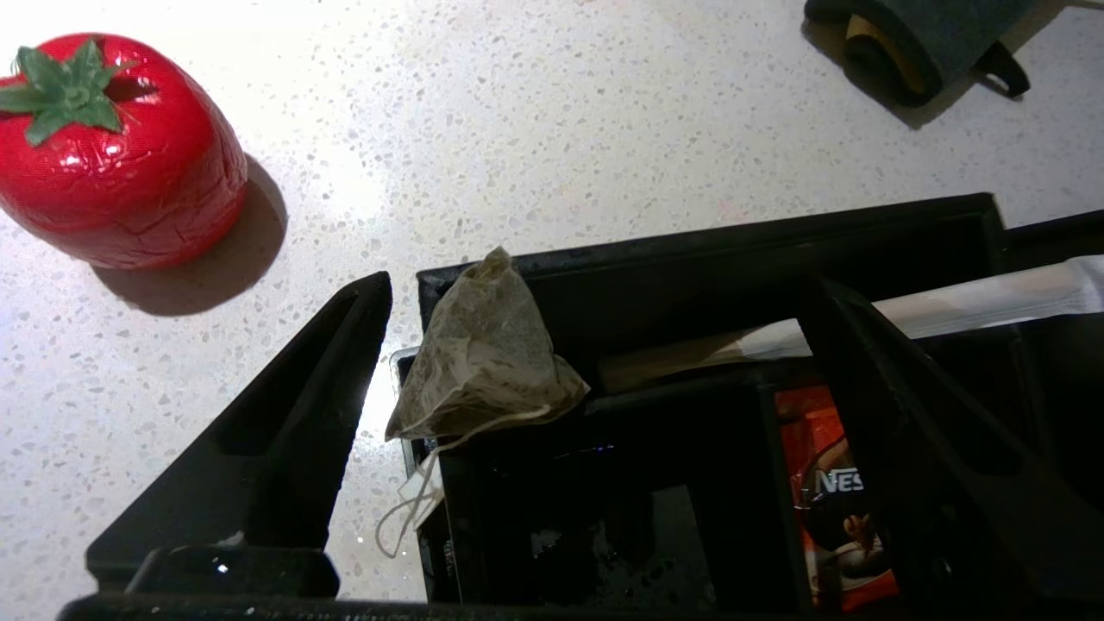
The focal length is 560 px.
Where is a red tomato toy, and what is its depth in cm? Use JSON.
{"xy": [121, 149], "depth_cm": 17.3}
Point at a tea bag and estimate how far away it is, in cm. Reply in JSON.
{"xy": [488, 380], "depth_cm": 10.9}
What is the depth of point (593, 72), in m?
0.278
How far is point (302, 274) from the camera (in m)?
0.229
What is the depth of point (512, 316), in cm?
11.8
